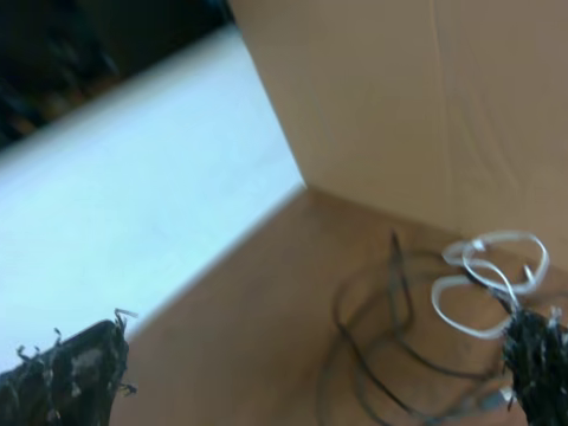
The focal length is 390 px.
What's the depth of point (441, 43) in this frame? Estimated at 46.9 centimetres.
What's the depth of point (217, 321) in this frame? Estimated at 70.4 centimetres.
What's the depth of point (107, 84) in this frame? Estimated at 67.9 centimetres.
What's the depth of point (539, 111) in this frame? Estimated at 43.5 centimetres.
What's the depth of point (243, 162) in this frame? Estimated at 83.5 centimetres.
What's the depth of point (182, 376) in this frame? Estimated at 63.7 centimetres.
